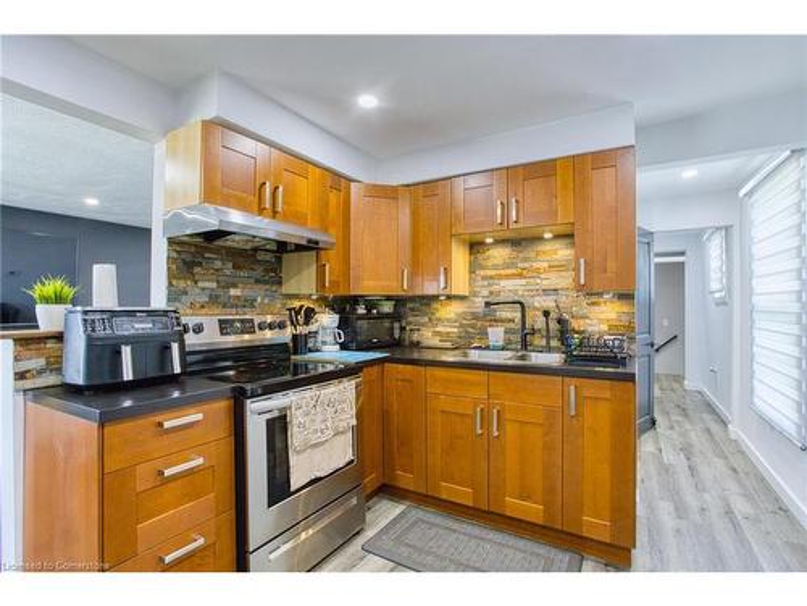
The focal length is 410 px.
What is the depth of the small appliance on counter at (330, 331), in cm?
293.8
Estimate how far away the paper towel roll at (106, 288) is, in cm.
191.5
